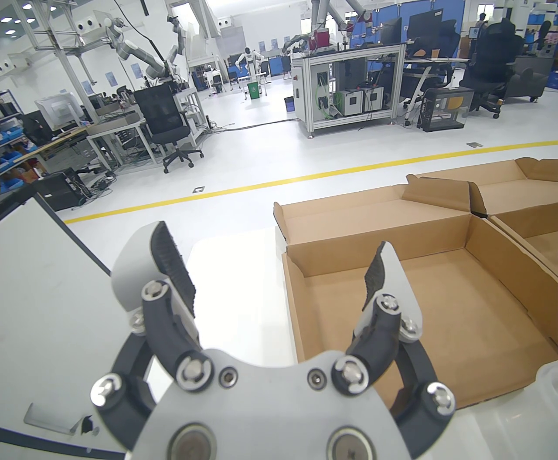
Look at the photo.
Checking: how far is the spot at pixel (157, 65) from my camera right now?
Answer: 9.0 feet.
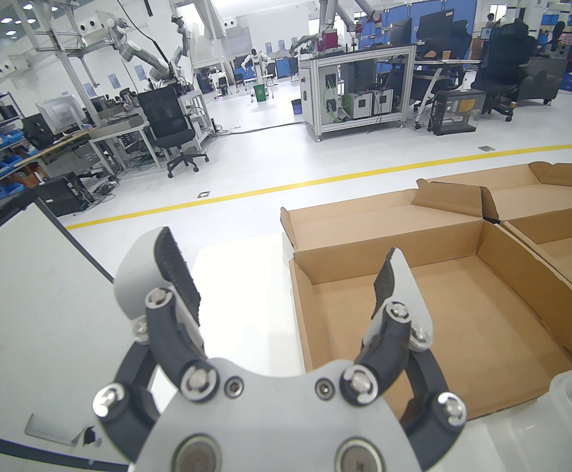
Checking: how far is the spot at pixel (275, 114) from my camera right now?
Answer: 13.9 feet.
